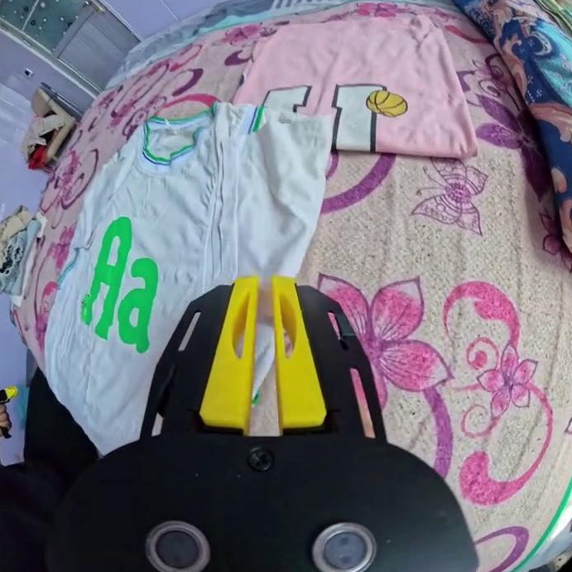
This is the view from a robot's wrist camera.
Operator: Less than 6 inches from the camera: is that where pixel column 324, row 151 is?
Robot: no
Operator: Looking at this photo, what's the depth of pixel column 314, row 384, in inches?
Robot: 2.7 inches
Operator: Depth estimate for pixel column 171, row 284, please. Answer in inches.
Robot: 10.4 inches
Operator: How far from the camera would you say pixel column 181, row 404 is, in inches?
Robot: 2.4 inches
